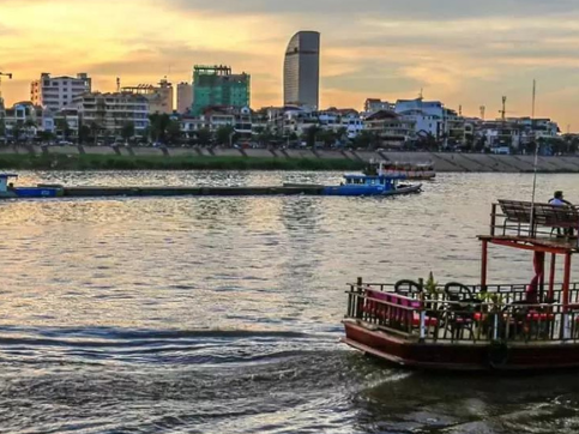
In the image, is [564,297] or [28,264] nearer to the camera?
[564,297]

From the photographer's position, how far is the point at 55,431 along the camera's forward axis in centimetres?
1880

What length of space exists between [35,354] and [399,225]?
2066 inches

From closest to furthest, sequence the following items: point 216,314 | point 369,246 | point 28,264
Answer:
point 216,314, point 28,264, point 369,246

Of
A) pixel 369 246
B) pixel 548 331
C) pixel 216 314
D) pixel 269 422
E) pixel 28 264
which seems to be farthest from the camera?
pixel 369 246

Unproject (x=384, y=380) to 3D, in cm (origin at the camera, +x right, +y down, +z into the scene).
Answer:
(223, 386, 2378)

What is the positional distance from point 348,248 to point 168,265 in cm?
1447

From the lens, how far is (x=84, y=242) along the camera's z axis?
57.5 m

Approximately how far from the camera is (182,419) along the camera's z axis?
65.7 ft

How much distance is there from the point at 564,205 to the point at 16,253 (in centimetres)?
3305

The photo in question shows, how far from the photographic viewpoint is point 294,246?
2297 inches

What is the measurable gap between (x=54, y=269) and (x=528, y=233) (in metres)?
24.5

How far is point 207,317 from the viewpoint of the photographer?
106 feet

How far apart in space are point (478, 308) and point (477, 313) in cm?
18

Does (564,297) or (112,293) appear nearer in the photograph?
(564,297)

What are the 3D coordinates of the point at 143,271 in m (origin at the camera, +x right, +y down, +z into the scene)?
(-6.47, 2.42, 44.62)

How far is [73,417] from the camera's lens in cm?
1978

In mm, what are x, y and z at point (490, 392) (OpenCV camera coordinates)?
(4579, 4001, 22991)

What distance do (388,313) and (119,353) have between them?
23.4ft

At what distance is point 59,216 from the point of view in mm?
76500

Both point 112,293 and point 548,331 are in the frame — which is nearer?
point 548,331

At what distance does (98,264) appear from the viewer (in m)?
47.1

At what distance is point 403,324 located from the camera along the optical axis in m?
24.5
